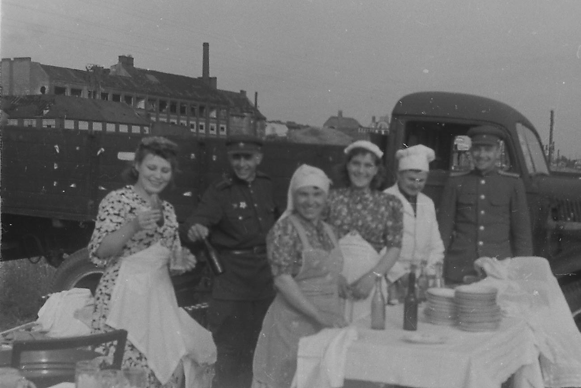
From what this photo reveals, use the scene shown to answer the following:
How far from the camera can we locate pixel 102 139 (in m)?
4.98

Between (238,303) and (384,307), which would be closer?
(384,307)

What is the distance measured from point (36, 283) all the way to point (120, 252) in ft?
8.51

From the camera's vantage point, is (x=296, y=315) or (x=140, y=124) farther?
(x=140, y=124)

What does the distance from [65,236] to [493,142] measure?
3.30 metres

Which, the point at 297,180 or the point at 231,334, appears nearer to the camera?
the point at 297,180

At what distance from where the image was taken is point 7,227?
5.54 metres

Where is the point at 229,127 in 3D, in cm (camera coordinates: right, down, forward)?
(-42, -45, 468)

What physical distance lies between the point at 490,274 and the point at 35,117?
3.38 m

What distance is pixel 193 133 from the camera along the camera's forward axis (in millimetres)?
4836

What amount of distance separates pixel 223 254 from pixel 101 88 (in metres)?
1.37

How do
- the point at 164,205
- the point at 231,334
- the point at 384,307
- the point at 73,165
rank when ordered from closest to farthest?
the point at 384,307
the point at 164,205
the point at 231,334
the point at 73,165

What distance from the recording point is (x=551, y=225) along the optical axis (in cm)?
480

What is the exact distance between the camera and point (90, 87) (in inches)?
180

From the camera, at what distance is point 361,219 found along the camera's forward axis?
140 inches

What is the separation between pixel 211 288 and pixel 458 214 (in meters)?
1.76

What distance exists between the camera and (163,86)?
14.9 ft

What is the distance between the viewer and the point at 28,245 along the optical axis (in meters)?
5.60

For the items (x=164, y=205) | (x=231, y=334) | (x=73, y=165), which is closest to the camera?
(x=164, y=205)

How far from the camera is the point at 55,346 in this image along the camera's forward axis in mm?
2186

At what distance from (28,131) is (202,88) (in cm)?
145

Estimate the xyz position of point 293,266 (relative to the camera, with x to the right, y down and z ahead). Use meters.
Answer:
(0.01, 0.33, 3.15)

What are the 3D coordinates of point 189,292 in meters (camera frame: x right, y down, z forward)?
(-0.72, 0.70, 4.89)
